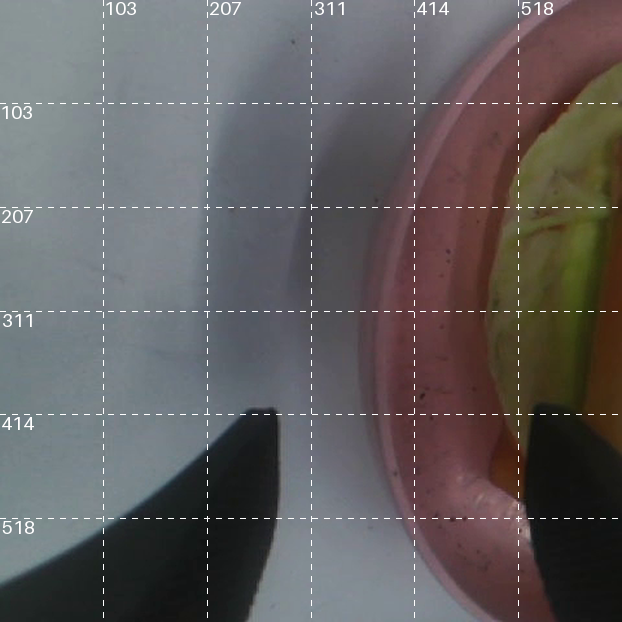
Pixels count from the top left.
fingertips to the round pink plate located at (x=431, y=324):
0.067 m
